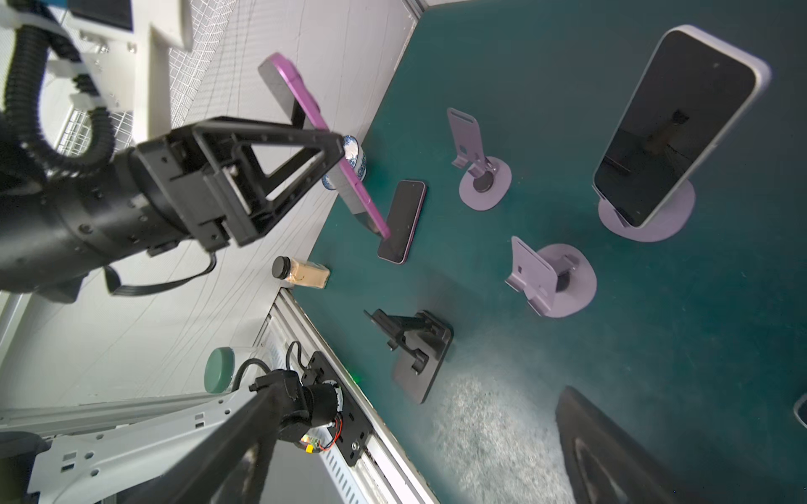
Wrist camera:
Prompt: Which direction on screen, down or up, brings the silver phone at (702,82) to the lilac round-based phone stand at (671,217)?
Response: down

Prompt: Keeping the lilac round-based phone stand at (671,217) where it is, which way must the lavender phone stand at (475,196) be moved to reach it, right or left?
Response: right

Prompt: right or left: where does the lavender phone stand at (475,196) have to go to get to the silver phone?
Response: right

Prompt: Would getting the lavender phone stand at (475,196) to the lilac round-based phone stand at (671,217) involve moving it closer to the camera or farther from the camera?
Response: closer

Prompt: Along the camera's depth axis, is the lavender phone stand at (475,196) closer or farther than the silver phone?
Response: farther

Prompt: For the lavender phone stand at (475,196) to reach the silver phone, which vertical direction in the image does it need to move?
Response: up

